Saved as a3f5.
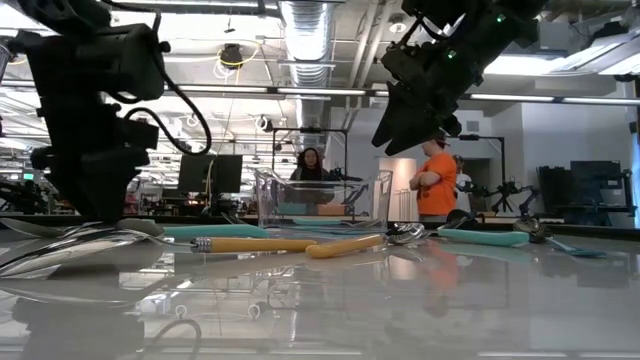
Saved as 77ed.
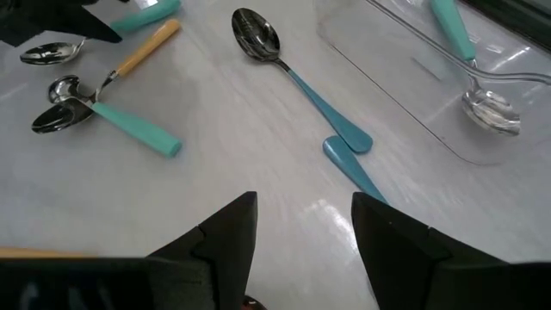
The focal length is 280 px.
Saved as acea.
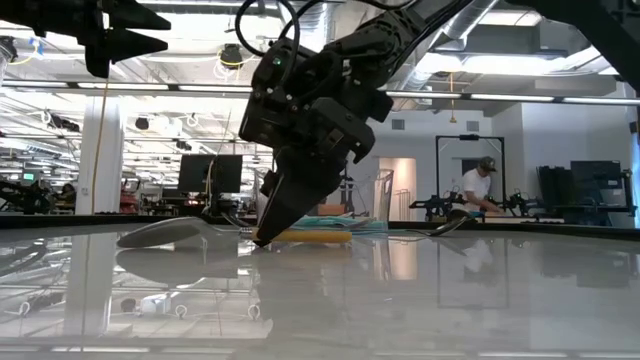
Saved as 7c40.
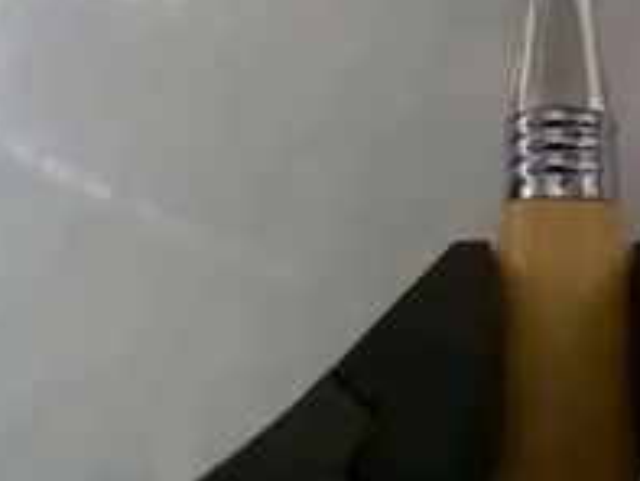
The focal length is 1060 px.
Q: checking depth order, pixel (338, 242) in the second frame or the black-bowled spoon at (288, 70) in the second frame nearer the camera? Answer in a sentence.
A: That's pixel (338, 242) in the second frame.
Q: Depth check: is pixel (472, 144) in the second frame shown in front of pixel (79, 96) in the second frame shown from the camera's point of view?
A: Yes
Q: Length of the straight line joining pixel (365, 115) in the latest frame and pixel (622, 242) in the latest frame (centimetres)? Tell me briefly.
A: Looks like 3.6 cm.
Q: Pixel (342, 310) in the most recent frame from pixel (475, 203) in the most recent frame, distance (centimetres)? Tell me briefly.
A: Looks like 1.9 cm.
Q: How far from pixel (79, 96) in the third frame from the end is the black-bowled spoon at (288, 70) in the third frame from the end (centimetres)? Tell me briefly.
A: Best guess: 22.4 cm.
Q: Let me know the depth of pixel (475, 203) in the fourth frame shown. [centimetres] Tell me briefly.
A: 11.1 cm or so.
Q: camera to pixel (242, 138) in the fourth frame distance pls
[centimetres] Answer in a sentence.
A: I'd say 12.3 cm.
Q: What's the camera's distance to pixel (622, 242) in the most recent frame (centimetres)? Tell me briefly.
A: Estimated at 9.3 cm.
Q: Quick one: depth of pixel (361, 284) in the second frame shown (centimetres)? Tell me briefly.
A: 20.1 cm or so.
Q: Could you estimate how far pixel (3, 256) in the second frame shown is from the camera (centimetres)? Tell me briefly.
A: Close to 23.1 cm.
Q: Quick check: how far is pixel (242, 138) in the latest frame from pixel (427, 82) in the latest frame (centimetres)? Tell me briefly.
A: approx 2.3 cm
